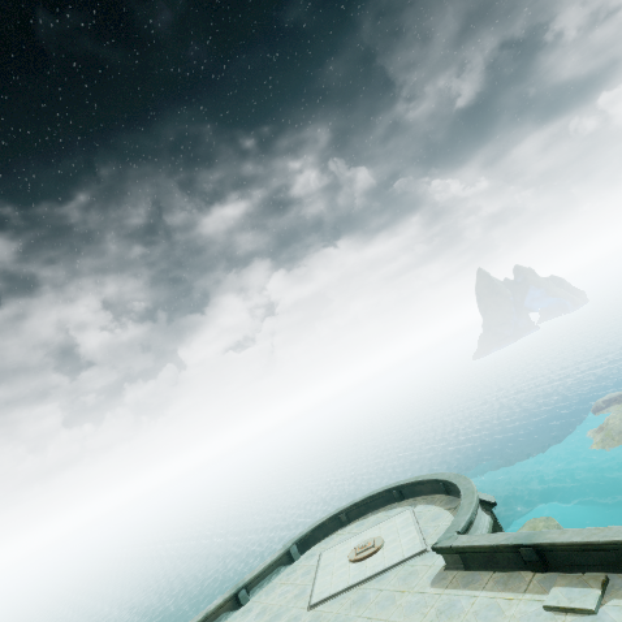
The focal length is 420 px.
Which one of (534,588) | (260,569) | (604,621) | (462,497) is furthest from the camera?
(260,569)

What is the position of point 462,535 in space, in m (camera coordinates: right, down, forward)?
(5.51, 8.19, 16.35)

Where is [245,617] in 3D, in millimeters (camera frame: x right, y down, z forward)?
(-3276, 14698, 21203)

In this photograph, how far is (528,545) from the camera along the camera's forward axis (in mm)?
13817

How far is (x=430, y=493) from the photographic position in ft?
81.3

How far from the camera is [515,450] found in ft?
266

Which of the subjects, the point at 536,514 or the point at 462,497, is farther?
the point at 536,514

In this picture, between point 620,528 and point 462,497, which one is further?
point 462,497

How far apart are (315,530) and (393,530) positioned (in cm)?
623

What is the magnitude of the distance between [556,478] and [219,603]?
134 ft

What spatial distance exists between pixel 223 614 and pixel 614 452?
41.8m

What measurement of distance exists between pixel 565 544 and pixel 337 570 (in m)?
11.4

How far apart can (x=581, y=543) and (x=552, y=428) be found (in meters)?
79.5

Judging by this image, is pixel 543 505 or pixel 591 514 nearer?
pixel 591 514

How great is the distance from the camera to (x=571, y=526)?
37.7 metres

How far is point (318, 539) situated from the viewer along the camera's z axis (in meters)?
26.4

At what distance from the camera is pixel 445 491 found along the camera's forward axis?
23.4 meters

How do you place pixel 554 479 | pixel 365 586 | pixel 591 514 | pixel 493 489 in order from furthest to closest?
pixel 493 489
pixel 554 479
pixel 591 514
pixel 365 586

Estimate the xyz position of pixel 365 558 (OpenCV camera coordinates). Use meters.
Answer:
(2.42, 11.45, 20.53)

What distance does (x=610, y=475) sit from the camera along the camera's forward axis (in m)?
43.6

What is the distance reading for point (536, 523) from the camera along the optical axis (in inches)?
1216

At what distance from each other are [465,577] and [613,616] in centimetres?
527

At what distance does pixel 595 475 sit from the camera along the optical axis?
4481 cm
